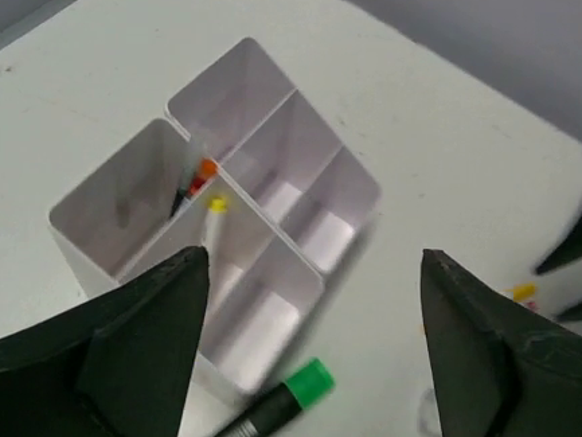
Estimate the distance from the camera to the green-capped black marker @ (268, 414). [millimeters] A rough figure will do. Around 379 millimeters
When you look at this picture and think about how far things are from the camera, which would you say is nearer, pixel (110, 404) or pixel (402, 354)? Pixel (110, 404)
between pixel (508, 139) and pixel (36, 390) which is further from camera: Pixel (508, 139)
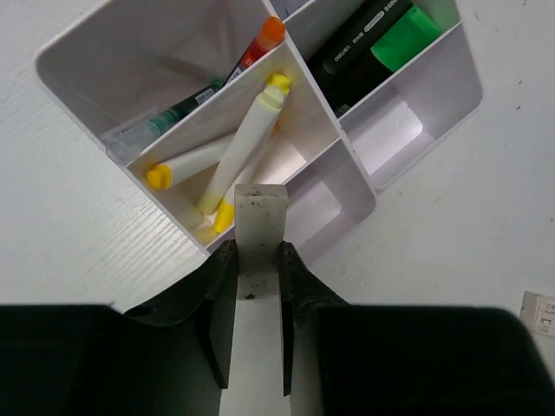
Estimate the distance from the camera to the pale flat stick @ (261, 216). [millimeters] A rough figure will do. Around 134 millimeters
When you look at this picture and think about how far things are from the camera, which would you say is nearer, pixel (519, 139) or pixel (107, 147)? Pixel (107, 147)
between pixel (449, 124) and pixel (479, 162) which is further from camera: Pixel (479, 162)
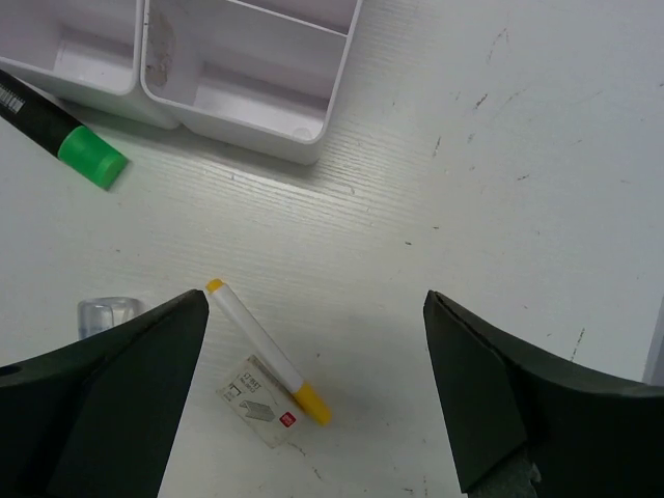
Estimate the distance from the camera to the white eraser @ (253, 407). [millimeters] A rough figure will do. Around 264 millimeters
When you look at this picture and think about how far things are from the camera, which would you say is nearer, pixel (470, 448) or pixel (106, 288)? Pixel (470, 448)
